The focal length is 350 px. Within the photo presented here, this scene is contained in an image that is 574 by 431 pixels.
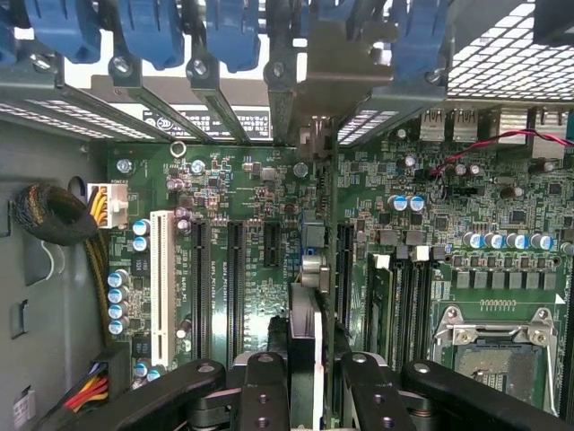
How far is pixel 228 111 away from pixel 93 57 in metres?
0.046

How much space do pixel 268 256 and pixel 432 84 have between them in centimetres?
13.2

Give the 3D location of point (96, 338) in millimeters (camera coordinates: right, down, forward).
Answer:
(-110, 69, 203)

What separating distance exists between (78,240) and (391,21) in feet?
0.480

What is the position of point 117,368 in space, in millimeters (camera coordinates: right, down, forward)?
(-93, 82, 192)

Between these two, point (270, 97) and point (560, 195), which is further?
point (560, 195)

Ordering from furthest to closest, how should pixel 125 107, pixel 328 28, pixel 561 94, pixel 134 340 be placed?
1. pixel 134 340
2. pixel 561 94
3. pixel 125 107
4. pixel 328 28

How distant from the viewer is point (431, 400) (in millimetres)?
94

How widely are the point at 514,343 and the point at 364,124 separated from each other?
17.5 cm

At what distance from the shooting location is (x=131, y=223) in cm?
20.2

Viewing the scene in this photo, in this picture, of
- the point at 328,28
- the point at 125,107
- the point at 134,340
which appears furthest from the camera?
the point at 134,340

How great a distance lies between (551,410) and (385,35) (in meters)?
0.251

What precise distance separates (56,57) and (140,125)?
63 mm

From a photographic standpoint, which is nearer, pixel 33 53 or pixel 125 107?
pixel 33 53

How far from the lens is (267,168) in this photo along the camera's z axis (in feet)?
0.664

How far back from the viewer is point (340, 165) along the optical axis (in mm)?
203

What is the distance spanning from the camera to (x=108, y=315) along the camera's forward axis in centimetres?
20.5

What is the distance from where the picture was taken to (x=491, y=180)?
0.672 feet

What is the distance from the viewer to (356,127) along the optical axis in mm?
138

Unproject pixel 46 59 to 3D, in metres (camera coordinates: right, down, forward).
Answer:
(-0.062, -0.041, 0.091)

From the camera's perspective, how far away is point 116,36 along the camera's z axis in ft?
0.290

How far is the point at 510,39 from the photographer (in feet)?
0.336

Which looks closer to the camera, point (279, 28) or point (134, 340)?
point (279, 28)
